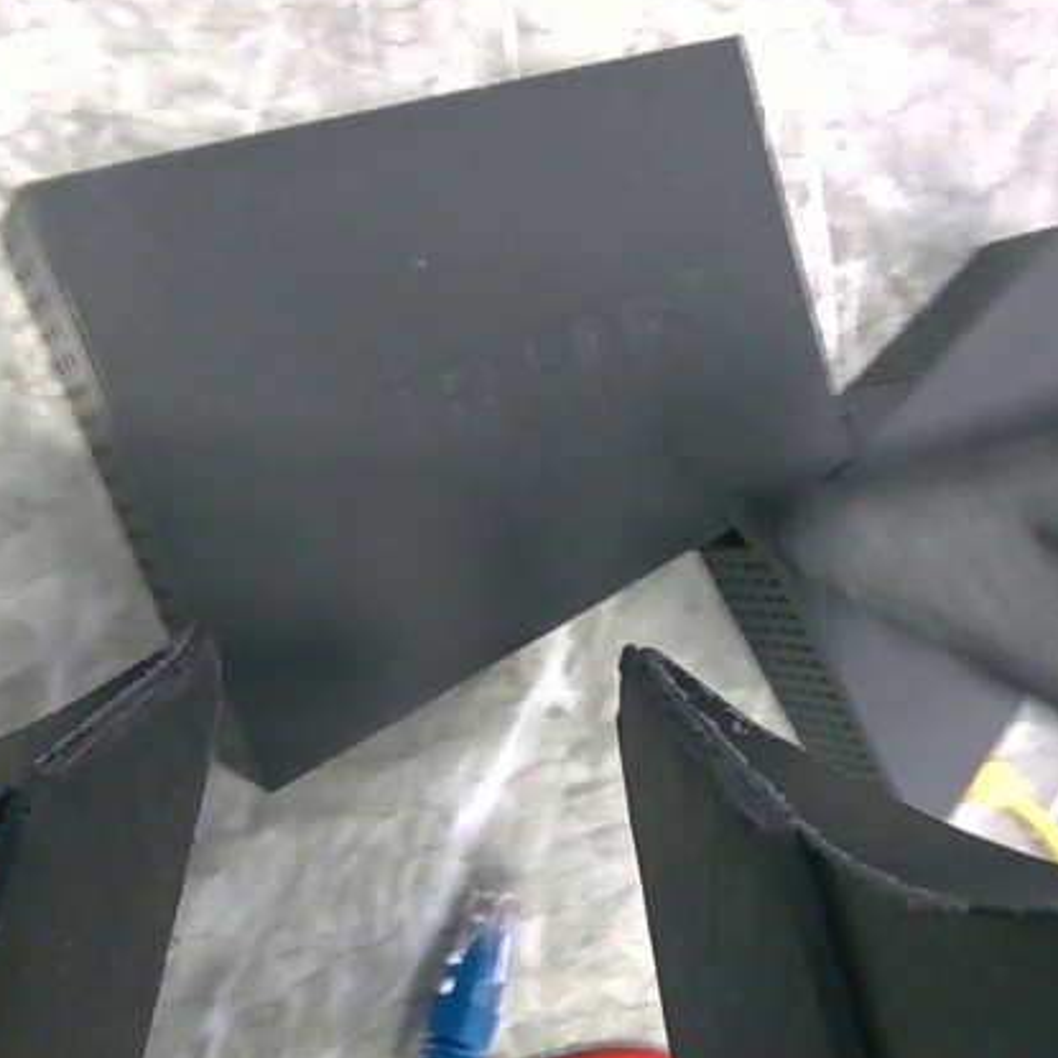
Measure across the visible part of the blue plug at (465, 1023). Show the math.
True span: about 1.4 cm
Edge pixels: (429, 1014), (496, 1031)
Span in the image = sqrt((496 - 429)^2 + (1031 - 1014)^2) = 69 px
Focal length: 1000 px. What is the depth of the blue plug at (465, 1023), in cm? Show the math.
Distance from the camera = focal length * true span / span in the image = 1000 * 1.4 / 69 = 20.3 cm
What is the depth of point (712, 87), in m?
0.212
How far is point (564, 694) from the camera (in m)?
0.223
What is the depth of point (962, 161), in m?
0.304
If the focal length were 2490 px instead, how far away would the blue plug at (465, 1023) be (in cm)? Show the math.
Distance from the camera = focal length * true span / span in the image = 2490 * 1.4 / 69 = 50.5 cm
